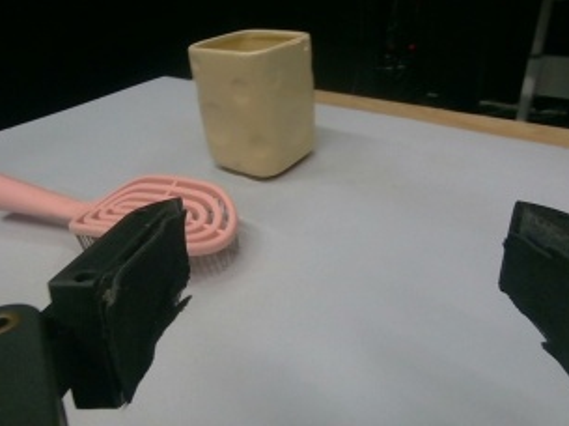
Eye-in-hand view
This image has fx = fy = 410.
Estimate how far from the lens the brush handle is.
30.7 centimeters
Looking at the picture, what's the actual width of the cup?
9.6 centimeters
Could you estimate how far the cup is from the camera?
30.0 centimeters
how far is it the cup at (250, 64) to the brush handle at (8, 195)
21.0 centimeters
